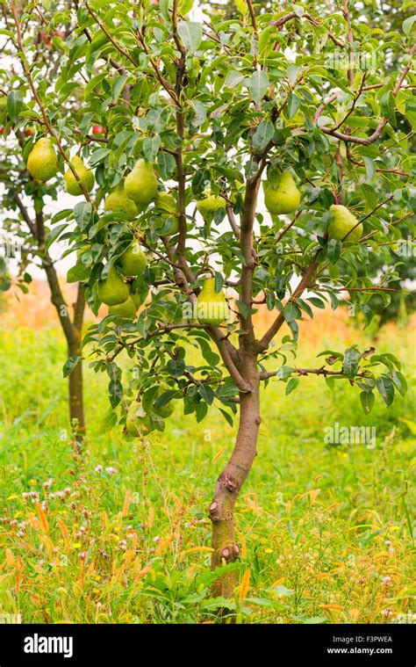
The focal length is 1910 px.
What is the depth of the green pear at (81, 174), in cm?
415.3
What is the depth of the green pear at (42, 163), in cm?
410.7
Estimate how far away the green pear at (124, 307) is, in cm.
415.3
